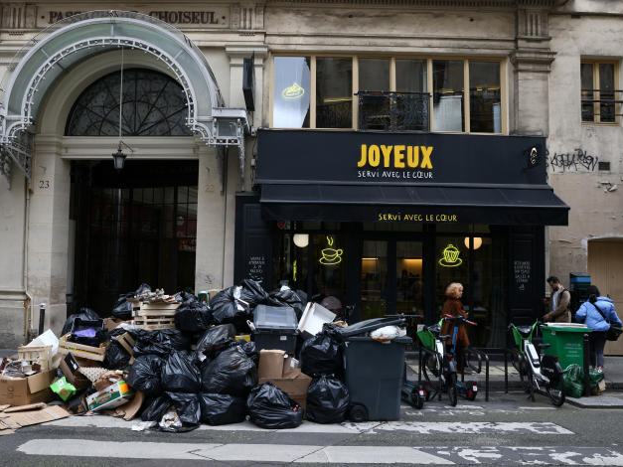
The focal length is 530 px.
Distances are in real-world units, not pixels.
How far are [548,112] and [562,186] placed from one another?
1.70 m

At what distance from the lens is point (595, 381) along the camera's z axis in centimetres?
864

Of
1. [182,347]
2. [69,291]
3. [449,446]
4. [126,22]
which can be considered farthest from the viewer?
[69,291]

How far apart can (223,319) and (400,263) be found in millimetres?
4944

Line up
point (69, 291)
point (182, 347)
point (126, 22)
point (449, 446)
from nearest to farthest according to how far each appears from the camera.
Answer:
point (449, 446), point (182, 347), point (126, 22), point (69, 291)

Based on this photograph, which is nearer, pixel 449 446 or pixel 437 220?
pixel 449 446

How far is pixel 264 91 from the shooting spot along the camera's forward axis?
11912 millimetres

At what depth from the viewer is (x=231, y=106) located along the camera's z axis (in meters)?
11.7

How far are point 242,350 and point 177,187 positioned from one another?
7958 mm

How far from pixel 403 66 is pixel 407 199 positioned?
134 inches

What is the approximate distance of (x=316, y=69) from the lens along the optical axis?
12137mm

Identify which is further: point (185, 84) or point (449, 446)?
point (185, 84)

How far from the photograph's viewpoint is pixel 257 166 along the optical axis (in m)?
11.6

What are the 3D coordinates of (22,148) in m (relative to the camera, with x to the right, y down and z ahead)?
(-6.34, -1.86, 11.43)

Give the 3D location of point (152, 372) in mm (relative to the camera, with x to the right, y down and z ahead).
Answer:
(-2064, 1799, 6794)

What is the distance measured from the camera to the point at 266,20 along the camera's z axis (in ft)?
39.3

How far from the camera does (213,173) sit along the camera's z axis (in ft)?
38.5

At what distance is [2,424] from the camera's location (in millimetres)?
6301

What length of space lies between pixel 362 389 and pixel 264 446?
1.67 meters

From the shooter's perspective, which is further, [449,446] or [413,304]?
[413,304]

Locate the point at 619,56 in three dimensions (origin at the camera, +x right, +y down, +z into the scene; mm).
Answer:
(7081, -4079, 12246)

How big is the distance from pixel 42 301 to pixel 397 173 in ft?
27.6

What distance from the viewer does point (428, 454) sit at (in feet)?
18.4
